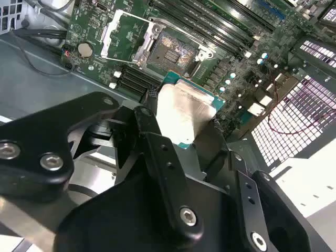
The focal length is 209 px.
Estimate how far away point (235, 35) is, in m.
0.280
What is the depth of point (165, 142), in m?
0.090
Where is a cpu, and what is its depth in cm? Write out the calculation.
Pixel: (181, 113)
Edges: (158, 94), (203, 125)
Size in the image = √((203 - 158)² + (125 - 94)²) = 55 px
Physical size ≈ 3.9 cm
Depth = focal length × physical size / size in the image = 209 × 3.9 / 55 = 14.8 cm
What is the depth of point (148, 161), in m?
0.081
